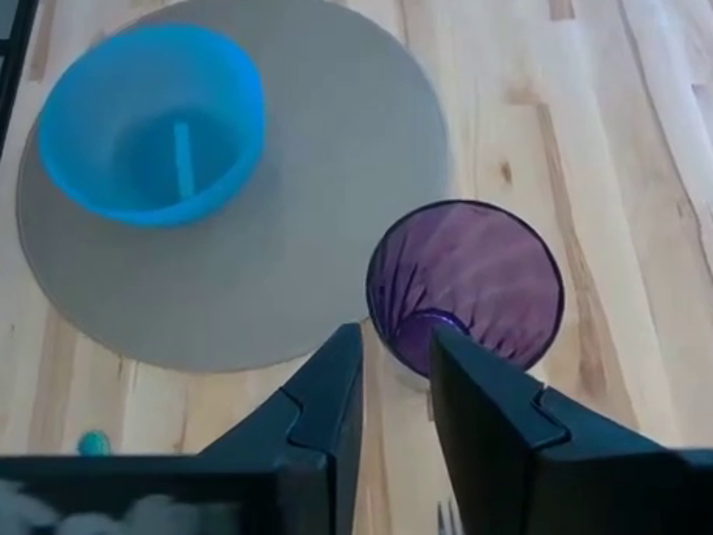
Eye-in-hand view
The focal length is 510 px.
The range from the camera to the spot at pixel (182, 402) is 0.371 metres.
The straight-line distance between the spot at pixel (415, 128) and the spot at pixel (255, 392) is 0.259 metres.
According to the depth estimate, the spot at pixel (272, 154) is 0.440 metres from the camera.
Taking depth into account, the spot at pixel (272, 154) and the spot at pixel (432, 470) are 0.285 metres apart.
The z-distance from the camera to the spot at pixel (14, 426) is 0.369 metres.
